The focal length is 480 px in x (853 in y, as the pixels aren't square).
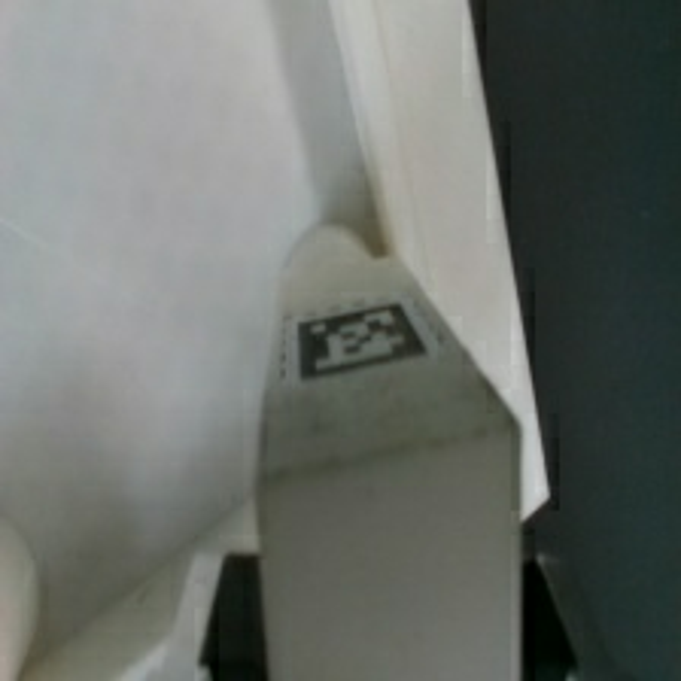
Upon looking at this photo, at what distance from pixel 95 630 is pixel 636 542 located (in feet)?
0.613

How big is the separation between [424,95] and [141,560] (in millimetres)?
114

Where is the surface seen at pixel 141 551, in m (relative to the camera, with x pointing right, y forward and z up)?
(-0.063, 0.149, -0.038)

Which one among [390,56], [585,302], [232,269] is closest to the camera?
[390,56]

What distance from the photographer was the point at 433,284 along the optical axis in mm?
121

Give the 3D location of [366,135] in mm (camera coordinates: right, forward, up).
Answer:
(6, 136, 32)

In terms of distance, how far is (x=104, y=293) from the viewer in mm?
135

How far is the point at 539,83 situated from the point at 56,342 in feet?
0.483

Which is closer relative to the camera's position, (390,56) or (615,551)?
(390,56)

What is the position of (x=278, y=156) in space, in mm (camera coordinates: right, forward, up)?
(-19, 135, 28)

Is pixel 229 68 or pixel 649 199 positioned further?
pixel 649 199

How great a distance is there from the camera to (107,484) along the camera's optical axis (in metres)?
0.144

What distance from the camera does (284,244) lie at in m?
0.139

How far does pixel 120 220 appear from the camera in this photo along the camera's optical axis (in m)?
0.132

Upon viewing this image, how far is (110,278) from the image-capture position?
0.441 ft

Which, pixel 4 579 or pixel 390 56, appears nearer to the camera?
pixel 390 56

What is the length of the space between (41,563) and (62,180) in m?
0.066

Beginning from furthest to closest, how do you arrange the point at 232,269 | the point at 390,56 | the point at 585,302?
the point at 585,302, the point at 232,269, the point at 390,56

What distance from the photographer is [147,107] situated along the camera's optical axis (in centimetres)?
12.8

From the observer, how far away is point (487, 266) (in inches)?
4.80

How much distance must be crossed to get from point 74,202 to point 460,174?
0.102 metres

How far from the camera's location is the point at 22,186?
128 mm

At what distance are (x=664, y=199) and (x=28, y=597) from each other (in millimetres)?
212
